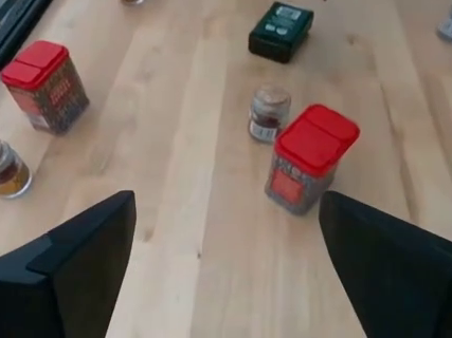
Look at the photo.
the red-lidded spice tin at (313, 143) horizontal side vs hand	Right.
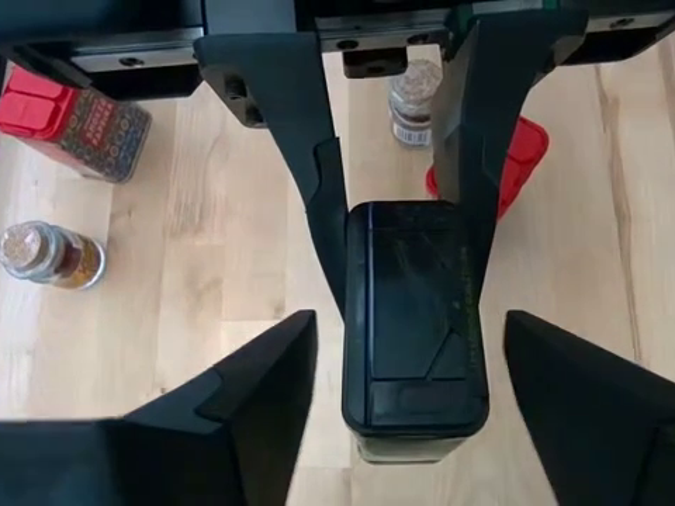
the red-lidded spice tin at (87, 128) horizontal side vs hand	Left.
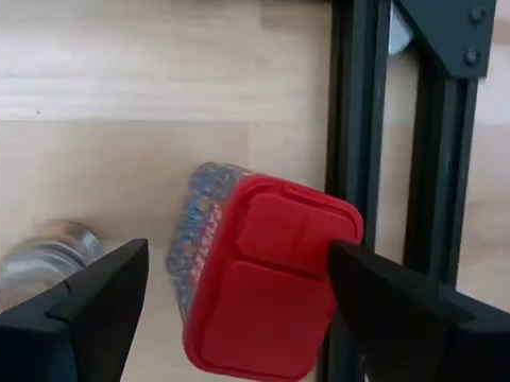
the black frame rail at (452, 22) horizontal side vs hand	Right.
